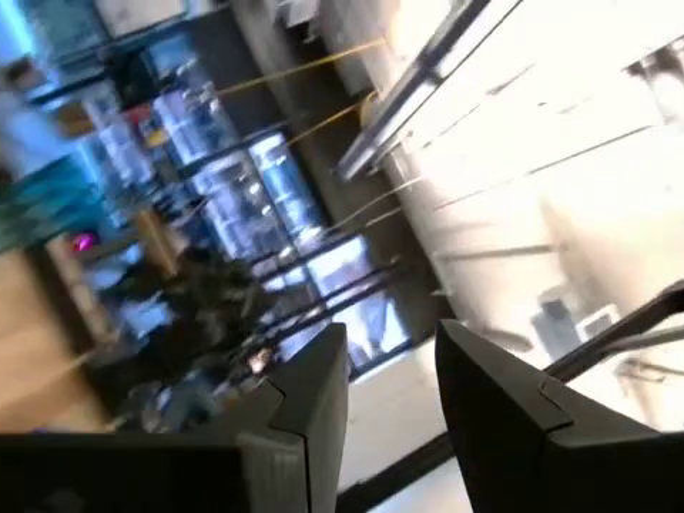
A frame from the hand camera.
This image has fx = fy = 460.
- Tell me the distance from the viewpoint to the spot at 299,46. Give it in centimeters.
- 480.9 cm
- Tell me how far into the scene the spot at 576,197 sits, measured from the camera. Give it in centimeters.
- 266.9 cm
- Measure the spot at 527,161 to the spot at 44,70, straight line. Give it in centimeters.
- 412.1 cm
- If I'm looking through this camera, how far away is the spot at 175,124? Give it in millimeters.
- 4488 mm
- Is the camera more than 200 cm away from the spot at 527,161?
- yes
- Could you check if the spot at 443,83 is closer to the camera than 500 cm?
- yes
